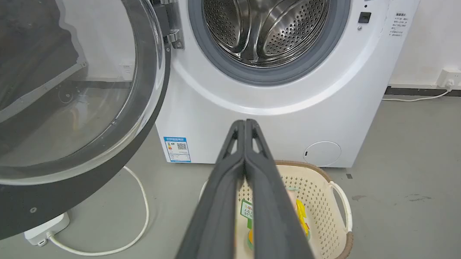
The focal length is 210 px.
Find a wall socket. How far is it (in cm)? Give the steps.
Pixel: (451, 75)
Edges: (439, 74), (459, 83)
Size in the image = √((459 − 439)² + (83 − 74)²) = 22 px
Real size ≈ 11.2 cm
Distance from the camera = focal length × real size / size in the image = 210 × 11.2 / 22 = 106.9 cm
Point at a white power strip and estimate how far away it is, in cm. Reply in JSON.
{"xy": [36, 235], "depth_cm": 49.9}
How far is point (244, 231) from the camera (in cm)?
51.0
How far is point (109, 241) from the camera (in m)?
0.520
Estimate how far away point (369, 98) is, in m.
0.530
